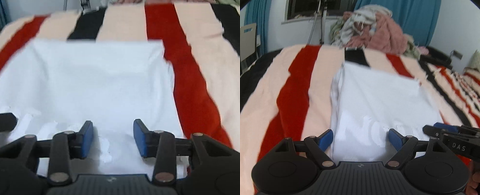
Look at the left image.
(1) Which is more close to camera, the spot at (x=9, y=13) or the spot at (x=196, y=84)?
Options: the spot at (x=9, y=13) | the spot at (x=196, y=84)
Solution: the spot at (x=196, y=84)
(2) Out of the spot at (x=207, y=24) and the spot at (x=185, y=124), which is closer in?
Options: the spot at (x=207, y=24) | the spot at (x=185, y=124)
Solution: the spot at (x=185, y=124)
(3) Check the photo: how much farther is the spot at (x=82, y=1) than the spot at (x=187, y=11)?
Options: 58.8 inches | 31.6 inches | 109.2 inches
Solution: 31.6 inches
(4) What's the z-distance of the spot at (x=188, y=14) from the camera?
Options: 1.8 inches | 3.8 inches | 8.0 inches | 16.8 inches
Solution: 16.8 inches
